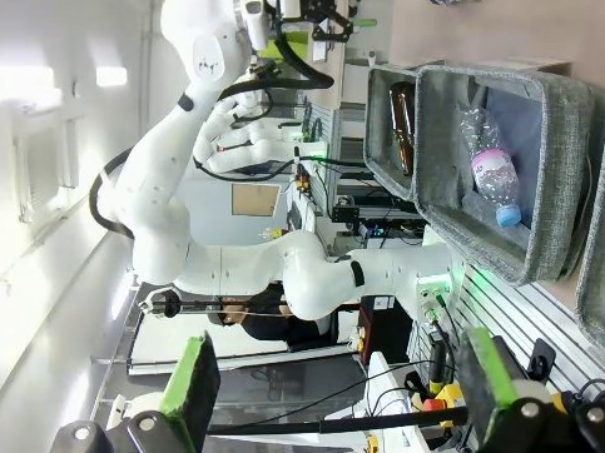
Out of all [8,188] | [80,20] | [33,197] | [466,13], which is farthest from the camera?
[80,20]

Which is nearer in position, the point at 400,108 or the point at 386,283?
the point at 400,108

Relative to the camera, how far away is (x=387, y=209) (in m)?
2.70

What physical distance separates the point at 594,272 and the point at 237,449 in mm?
2963

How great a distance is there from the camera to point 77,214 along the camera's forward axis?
3.65 metres

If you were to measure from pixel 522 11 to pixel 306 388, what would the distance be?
3896 mm

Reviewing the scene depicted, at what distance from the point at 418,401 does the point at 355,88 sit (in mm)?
2003

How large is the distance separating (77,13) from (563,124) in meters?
4.08

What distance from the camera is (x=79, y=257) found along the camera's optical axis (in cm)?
366.8

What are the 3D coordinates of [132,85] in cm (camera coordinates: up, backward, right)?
(167.3, -500.2, -205.0)

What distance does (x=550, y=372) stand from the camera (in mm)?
658

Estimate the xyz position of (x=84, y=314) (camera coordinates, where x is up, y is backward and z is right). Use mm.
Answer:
(-793, -3733, -1974)

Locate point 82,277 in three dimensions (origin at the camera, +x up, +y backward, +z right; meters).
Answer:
(-0.454, -3.743, -1.985)

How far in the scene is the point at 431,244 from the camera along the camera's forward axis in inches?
42.79

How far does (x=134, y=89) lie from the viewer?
16.772 feet

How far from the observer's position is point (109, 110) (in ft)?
14.20

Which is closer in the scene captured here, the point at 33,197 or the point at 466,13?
the point at 466,13

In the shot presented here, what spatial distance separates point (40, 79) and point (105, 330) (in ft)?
8.27

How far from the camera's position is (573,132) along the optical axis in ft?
1.21

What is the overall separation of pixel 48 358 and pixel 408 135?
321.7 cm

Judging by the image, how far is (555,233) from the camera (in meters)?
0.41

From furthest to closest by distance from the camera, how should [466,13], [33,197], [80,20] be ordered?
[80,20]
[33,197]
[466,13]

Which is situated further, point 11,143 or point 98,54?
point 98,54
